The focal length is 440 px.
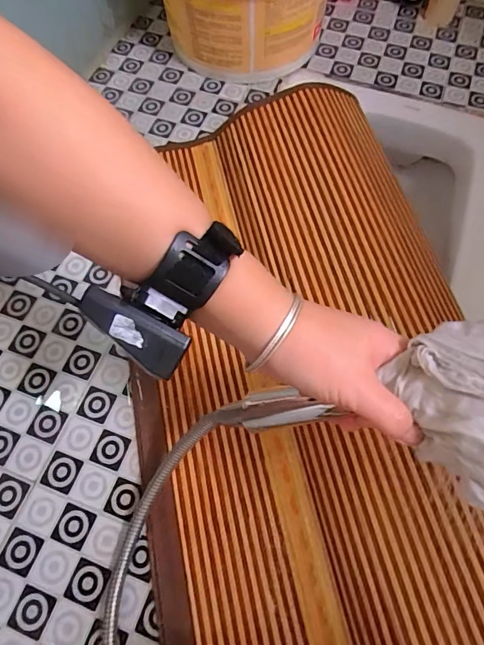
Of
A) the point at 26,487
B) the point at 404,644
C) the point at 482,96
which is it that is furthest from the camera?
the point at 482,96

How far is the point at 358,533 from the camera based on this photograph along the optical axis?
40.6 cm

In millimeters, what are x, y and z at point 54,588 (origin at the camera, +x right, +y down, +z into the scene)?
(-175, 246, 424)

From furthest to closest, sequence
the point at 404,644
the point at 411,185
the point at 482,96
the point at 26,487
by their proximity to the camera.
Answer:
the point at 411,185
the point at 482,96
the point at 26,487
the point at 404,644

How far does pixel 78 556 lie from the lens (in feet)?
1.423

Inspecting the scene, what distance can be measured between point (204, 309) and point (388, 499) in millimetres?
266

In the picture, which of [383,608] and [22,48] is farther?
[383,608]

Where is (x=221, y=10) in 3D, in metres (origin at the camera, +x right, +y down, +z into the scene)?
(-0.028, -0.426, 0.565)

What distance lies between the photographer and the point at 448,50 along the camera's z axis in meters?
0.688

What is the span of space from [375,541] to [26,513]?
337mm

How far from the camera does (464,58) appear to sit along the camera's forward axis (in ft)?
2.245

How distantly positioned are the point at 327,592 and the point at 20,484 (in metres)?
0.317

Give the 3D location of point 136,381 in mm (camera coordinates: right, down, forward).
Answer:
(-120, 63, 500)

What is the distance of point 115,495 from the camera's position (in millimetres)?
453

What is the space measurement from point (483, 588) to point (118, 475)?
0.340m

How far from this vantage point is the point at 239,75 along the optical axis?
66.6 centimetres

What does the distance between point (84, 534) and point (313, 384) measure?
1.040 ft

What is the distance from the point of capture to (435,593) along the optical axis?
0.372 meters

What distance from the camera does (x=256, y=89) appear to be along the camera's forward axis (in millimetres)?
680

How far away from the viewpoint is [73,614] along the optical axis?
1.365ft

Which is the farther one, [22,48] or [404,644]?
[404,644]

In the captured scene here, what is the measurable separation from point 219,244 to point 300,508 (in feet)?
0.981
